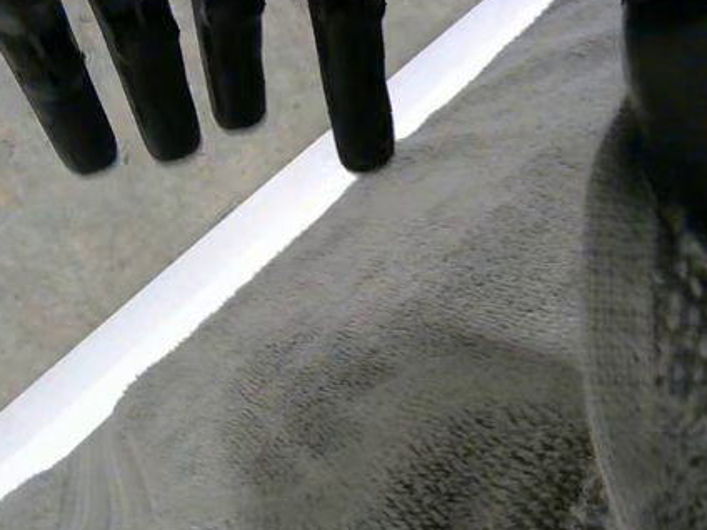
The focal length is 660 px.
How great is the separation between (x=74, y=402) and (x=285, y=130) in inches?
12.71

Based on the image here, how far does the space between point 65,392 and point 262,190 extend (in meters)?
0.258

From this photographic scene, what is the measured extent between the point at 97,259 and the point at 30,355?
108mm

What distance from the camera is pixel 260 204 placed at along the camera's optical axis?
0.621 m

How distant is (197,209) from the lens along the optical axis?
2.086 feet

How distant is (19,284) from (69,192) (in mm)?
94

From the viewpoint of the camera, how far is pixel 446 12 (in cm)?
70.9

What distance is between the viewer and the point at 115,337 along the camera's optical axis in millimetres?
569

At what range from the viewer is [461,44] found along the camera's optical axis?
0.649 m

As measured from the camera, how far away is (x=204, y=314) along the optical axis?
0.504m

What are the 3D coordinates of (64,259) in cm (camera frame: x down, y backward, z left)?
(-0.5, -59.6, 26.4)

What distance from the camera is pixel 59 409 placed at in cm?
52.2

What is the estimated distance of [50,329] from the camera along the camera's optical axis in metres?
0.599

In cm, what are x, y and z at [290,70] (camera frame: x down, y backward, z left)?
(-19.0, -65.3, 6.1)

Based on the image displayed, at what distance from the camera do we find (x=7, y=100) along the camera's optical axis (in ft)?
1.837

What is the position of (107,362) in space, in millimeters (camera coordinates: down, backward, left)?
(81, -539, 205)

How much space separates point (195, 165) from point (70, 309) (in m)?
0.178
